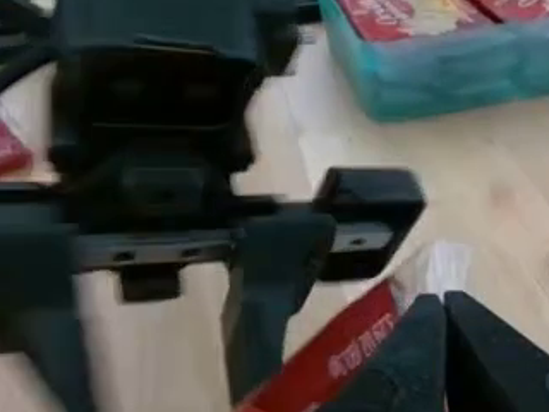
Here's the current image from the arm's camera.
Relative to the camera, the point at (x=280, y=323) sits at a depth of 0.167 meters.
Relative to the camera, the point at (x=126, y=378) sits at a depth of 0.276 meters.
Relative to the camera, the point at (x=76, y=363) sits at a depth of 0.146 meters.
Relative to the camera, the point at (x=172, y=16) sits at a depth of 0.142 meters.
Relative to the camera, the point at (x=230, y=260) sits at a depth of 0.192 meters.
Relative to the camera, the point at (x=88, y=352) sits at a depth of 0.148 meters.
